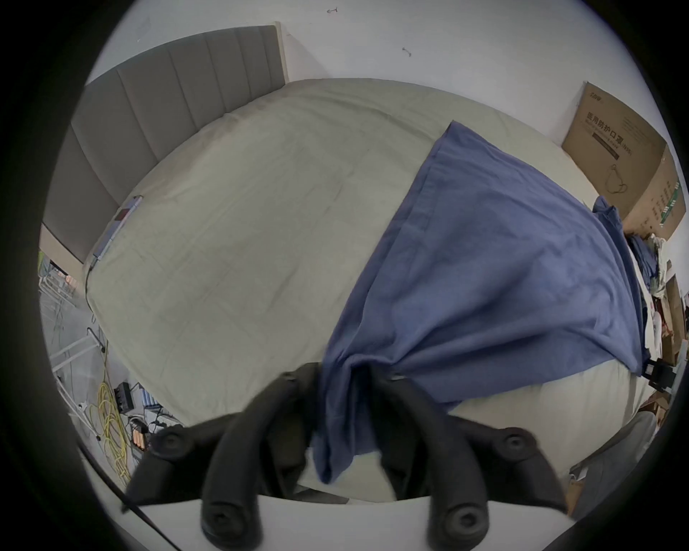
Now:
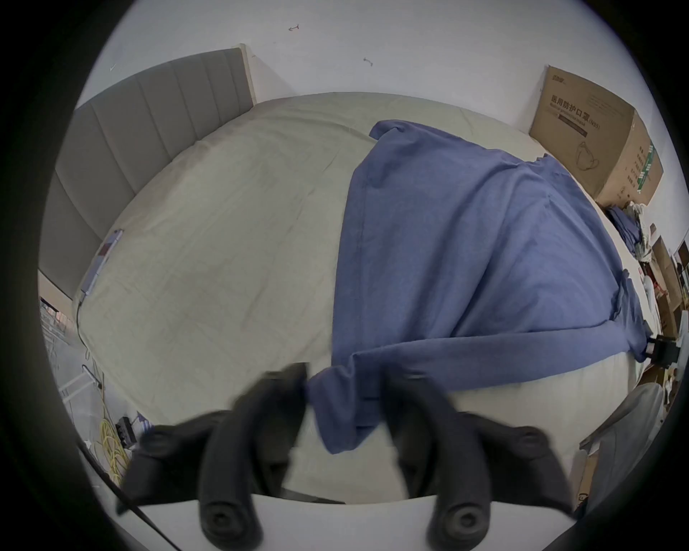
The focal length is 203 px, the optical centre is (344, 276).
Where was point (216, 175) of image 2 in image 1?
[246, 147]
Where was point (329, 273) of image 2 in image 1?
[367, 261]
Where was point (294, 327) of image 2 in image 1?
[326, 314]
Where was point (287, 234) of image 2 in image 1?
[324, 214]
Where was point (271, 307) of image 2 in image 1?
[302, 290]
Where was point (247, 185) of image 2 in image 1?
[280, 160]
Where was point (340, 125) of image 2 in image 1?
[378, 111]
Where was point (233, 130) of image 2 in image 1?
[265, 105]
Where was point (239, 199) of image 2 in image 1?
[271, 174]
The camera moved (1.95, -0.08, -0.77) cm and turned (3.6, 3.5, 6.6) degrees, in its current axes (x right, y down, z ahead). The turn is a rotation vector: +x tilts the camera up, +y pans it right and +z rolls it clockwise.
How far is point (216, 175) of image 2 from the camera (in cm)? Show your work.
Match in image 1: (246, 147)
Lens distortion: too large to triangulate
Depth ~ 28.0 cm
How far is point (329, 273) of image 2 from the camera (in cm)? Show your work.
Match in image 1: (367, 261)
Lens distortion: small
Corrected for the turn = (367, 261) rotated by (-3.6, -3.5, -6.6) degrees = (353, 272)
Shift in x = 353 - 329 = 24 px
Pixels from centre = 353 - 344 = 9 px
Depth = (focal length * move right - pixels from centre * move ahead) / shift = (203 * 1.95 - 9 * (-0.77)) / 24 = (395.85 - (-6.93)) / 24 = 402.78 / 24 = 16.8 cm
